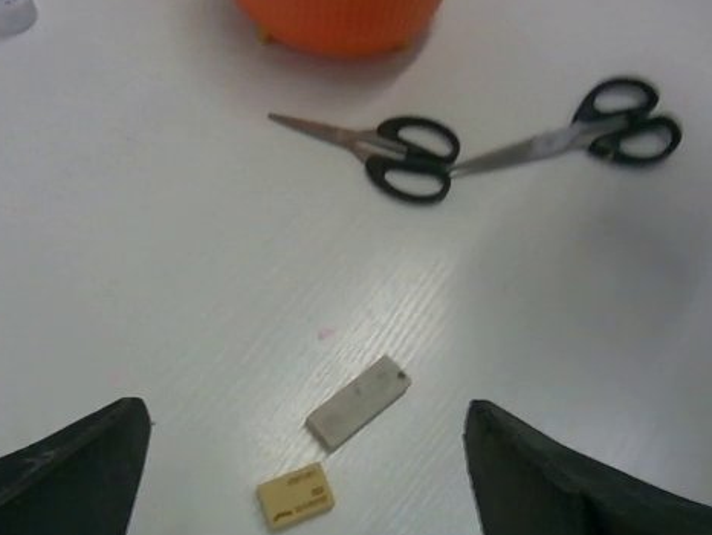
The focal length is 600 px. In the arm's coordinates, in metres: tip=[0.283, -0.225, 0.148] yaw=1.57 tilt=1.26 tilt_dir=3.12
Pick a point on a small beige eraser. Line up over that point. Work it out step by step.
Small beige eraser: at (297, 497)
Where the gripper would land: (290, 491)
Offset right in the picture ≈ 0.004 m
Offset up in the picture ≈ -0.003 m
Picture right, in the arm's axes = (cos(yaw), sin(yaw)) = (cos(1.57), sin(1.57)) = (0.001, 1.000)
Picture up, in the arm's axes = (-sin(yaw), cos(yaw)) = (-1.000, 0.001)
Move = offset right × picture right + offset up × picture up = 0.004 × (0.001, 1.000) + (-0.003) × (-1.000, 0.001) = (0.003, 0.004) m
Target = tip + move = (0.283, -0.225) + (0.003, 0.004) = (0.286, -0.221) m
Distance to move = √(0.003² + 0.004²) = 0.005 m
Lined up before the move (within 0.02 m)? 0.005 < 0.02, so yes
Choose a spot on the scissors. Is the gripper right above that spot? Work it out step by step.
Scissors: at (602, 130)
Where the gripper would land: (290, 491)
Offset right in the picture ≈ 0.192 m
Offset up in the picture ≈ 0.225 m
Picture right, in the arm's axes = (cos(yaw), sin(yaw)) = (cos(1.57), sin(1.57)) = (0.001, 1.000)
Picture up, in the arm's axes = (-sin(yaw), cos(yaw)) = (-1.000, 0.001)
Move = offset right × picture right + offset up × picture up = 0.192 × (0.001, 1.000) + 0.225 × (-1.000, 0.001) = (-0.225, 0.192) m
Target = tip + move = (0.283, -0.225) + (-0.225, 0.192) = (0.058, -0.033) m
Distance to move = √((-0.225)² + 0.192²) = 0.296 m
Lined up (within 0.02 m)? 0.296 ≥ 0.02, so no
